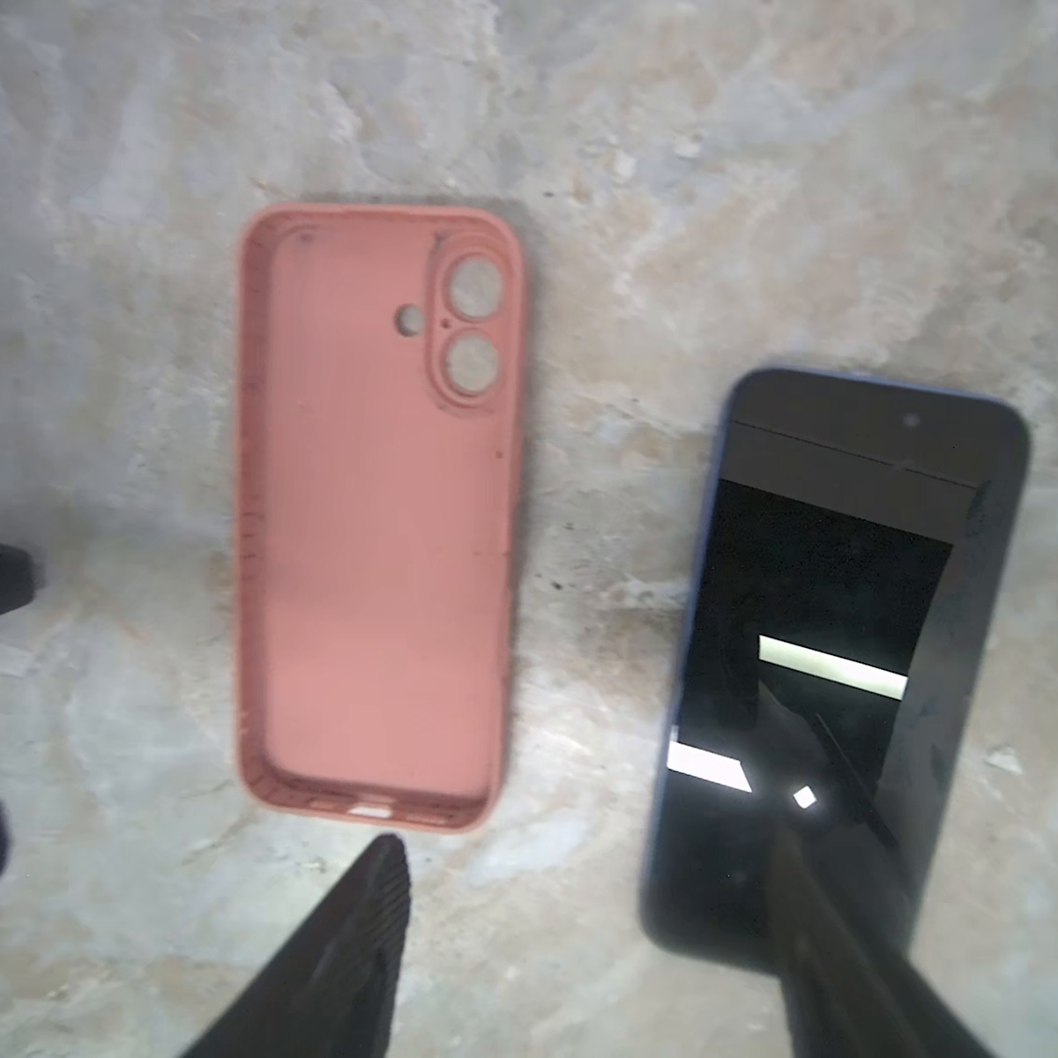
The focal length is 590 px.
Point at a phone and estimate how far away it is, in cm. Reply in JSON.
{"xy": [832, 643], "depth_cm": 15.0}
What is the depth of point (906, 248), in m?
0.145
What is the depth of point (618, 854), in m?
0.167
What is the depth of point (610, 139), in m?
0.148
